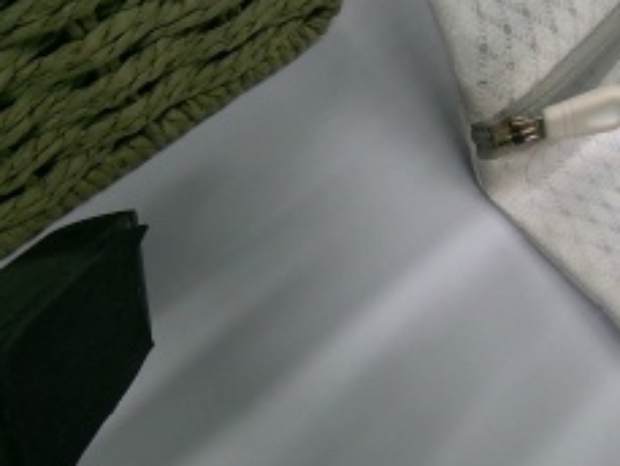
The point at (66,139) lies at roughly twelve centimetres from the camera.
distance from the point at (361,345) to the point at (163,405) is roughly four centimetres
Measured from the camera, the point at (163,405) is thirteen centimetres away.
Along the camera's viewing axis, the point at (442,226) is fourteen centimetres out.
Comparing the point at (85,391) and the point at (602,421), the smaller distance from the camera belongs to the point at (85,391).
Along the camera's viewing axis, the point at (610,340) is thirteen centimetres out.
